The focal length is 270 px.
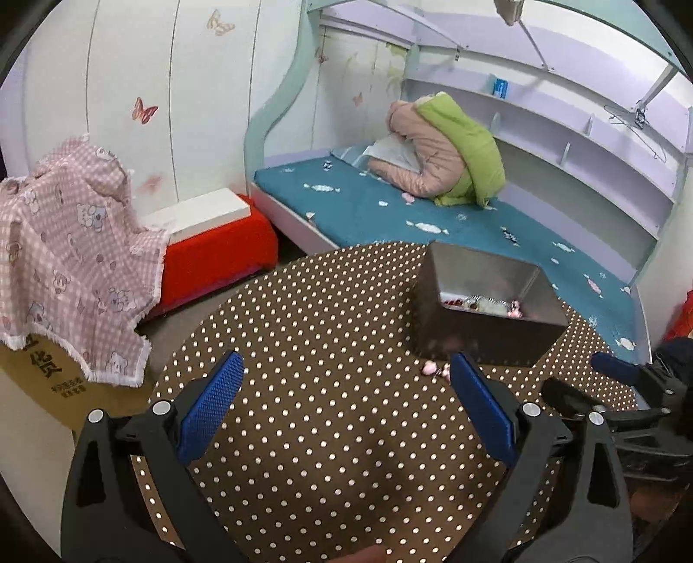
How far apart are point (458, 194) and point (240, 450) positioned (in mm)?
1308

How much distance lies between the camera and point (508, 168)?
129.0 centimetres

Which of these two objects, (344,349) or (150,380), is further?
(150,380)

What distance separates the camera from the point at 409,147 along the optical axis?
1200 mm

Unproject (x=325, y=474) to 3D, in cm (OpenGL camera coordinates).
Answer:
(-1.4, -13.3, -14.4)

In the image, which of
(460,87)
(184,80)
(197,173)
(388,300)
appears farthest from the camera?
(460,87)

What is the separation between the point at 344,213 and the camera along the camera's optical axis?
39.90 inches

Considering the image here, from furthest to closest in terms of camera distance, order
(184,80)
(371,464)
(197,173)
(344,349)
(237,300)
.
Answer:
(197,173), (184,80), (237,300), (344,349), (371,464)

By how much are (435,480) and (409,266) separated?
0.247m

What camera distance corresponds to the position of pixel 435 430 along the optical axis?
175 mm

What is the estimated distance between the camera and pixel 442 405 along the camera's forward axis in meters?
0.192

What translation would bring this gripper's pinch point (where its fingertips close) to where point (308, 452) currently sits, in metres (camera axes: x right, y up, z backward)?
(-0.026, -0.087, -0.026)

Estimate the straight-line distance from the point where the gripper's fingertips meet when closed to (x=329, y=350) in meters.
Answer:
0.100

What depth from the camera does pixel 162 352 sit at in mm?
883

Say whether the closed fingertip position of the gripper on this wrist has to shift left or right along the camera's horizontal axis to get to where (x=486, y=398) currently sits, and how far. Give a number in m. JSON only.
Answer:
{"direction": "right", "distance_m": 0.048}

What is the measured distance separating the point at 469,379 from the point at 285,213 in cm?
107.1

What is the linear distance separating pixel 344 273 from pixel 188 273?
0.919 metres

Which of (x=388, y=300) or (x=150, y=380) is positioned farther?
(x=150, y=380)

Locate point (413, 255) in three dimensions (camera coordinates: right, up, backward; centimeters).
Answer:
(8.9, 3.2, -34.8)

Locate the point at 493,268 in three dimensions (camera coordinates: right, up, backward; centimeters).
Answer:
(16.1, 1.1, -25.9)

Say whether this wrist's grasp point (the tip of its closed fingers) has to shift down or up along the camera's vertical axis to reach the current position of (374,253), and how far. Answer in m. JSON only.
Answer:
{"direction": "up", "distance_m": 0.068}

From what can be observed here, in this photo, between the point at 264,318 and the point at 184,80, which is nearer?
the point at 264,318

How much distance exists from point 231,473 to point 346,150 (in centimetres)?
163.3

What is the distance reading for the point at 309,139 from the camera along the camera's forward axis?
4.494ft

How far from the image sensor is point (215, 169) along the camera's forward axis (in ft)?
3.677

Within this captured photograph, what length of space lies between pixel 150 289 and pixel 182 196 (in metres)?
0.531

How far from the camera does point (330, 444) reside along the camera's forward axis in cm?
16.3
